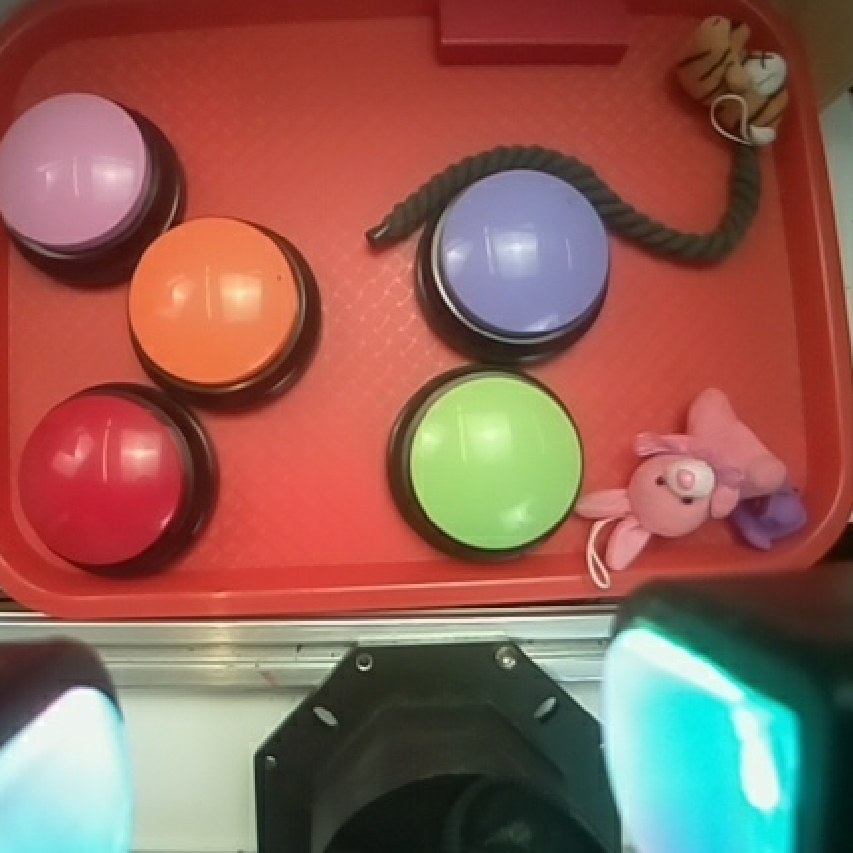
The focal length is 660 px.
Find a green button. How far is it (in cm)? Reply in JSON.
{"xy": [493, 450], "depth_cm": 26.9}
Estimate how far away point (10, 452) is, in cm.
30.0
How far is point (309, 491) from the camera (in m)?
0.298
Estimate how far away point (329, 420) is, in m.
0.300
